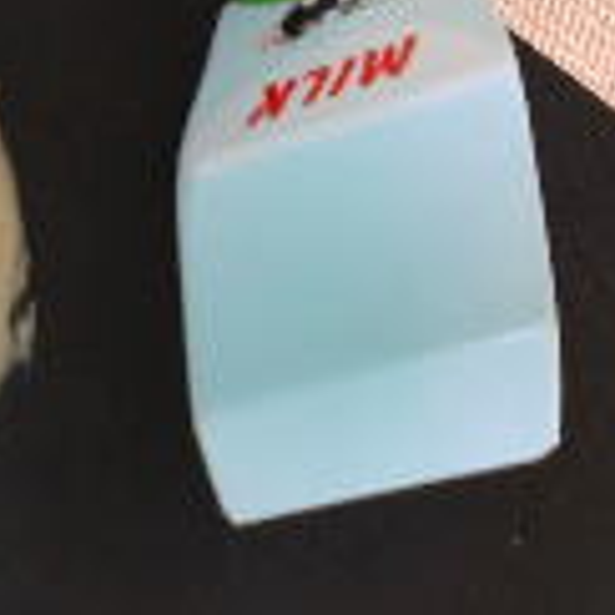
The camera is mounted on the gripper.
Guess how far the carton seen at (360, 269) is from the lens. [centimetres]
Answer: approximately 7.9 centimetres
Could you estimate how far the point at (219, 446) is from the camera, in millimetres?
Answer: approximately 84 millimetres
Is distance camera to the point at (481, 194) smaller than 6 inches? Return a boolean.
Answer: true
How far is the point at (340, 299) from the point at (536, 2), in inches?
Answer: approximately 3.0 inches
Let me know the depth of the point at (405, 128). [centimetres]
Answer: approximately 7.7 centimetres
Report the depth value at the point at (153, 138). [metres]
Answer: approximately 0.136 metres
